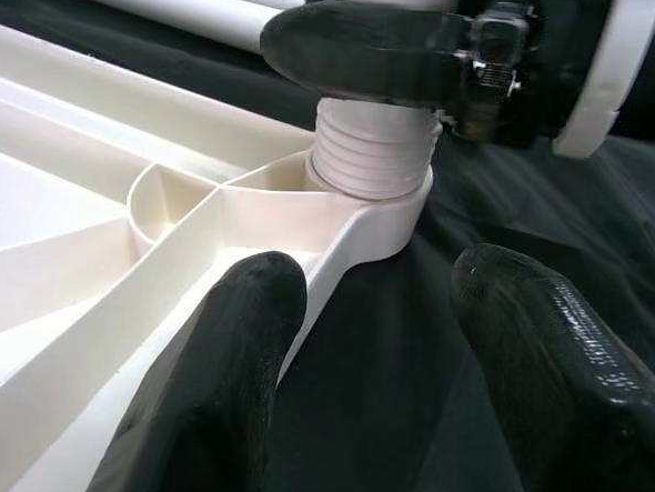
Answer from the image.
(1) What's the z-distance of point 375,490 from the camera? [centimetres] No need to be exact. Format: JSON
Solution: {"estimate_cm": 13}
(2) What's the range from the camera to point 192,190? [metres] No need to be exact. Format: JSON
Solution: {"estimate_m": 0.18}
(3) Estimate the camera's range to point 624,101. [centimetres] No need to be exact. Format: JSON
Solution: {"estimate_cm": 11}
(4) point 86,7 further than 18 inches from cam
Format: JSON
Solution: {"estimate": false}
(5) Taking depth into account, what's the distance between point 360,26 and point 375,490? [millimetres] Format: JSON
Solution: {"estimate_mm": 126}
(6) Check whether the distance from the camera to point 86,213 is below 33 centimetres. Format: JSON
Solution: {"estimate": true}
